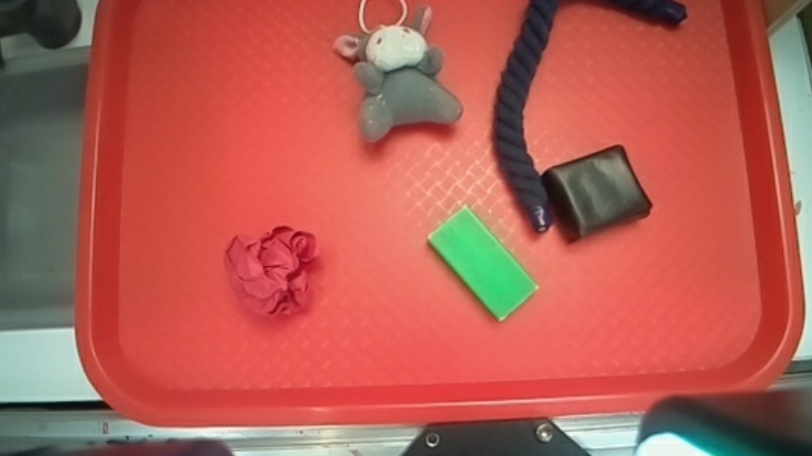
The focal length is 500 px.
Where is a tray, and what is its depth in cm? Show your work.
Location: (224, 101)
Endpoints: (84, 180), (783, 153)
Size in the image = √((783 - 84)² + (180 - 153)²) = 700 px
Physical size ≈ 41.4 cm
Depth = focal length × physical size / size in the image = 500 × 41.4 / 700 = 29.6 cm
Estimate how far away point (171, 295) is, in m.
0.288
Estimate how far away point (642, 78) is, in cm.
30.4
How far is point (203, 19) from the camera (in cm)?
30.0
